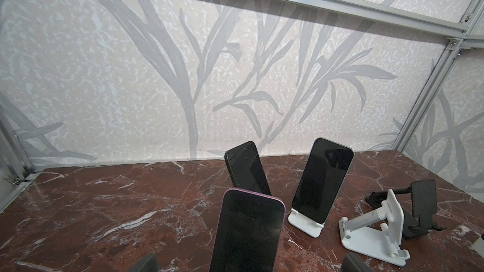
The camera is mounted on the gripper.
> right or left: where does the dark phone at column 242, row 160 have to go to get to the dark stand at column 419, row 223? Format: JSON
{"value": "right"}
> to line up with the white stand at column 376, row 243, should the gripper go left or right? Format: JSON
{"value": "right"}
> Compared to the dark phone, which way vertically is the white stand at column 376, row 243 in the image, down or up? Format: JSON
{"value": "down"}
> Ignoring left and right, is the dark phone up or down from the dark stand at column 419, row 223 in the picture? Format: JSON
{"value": "up"}
